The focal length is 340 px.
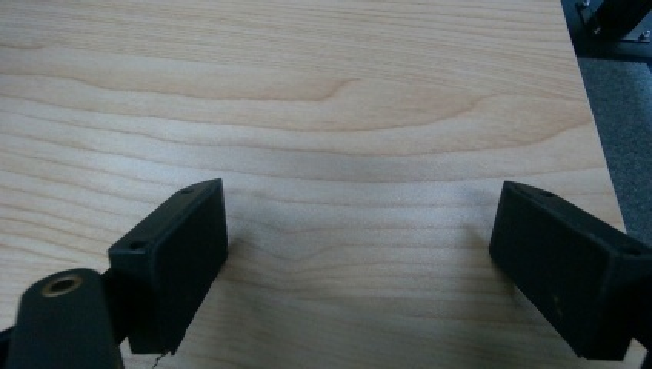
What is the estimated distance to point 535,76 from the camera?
0.441 feet

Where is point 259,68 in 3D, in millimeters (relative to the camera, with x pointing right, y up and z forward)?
(-27, 48, 137)

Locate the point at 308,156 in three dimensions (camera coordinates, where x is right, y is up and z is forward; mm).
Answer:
(-6, 10, 117)

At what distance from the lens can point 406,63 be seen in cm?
13.8

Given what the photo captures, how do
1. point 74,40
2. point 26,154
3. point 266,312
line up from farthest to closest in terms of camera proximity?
point 74,40, point 26,154, point 266,312

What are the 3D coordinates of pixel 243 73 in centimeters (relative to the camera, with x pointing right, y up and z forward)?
(-3.3, 4.5, 13.6)

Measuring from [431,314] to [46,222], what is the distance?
0.122 m

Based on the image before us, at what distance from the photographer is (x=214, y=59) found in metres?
0.140

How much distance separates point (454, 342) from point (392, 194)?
0.152 feet

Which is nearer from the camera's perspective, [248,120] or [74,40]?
[248,120]

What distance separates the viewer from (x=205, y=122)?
12.5cm

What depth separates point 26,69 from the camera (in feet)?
0.452

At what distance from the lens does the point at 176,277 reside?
6.6 centimetres

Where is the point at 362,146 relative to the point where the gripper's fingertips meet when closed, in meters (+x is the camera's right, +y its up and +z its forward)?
(0.004, 0.020, 0.007)

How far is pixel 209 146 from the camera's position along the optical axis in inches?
4.70

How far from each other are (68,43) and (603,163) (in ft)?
0.718

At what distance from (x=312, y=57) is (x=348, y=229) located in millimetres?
77

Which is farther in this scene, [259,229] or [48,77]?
[48,77]

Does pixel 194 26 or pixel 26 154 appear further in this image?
pixel 194 26

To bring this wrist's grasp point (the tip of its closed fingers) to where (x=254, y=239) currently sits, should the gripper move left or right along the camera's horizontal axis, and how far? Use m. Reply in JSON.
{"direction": "left", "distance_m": 0.031}

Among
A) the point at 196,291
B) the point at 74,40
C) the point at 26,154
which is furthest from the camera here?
the point at 74,40

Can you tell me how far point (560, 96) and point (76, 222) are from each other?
18.0 cm

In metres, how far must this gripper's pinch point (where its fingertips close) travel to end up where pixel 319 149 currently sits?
0.023

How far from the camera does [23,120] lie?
0.125 metres

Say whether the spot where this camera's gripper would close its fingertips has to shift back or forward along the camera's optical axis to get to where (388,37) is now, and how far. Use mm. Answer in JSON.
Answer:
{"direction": "forward", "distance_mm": 33}

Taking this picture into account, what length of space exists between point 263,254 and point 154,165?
0.051 meters

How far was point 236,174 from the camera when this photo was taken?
11.4cm
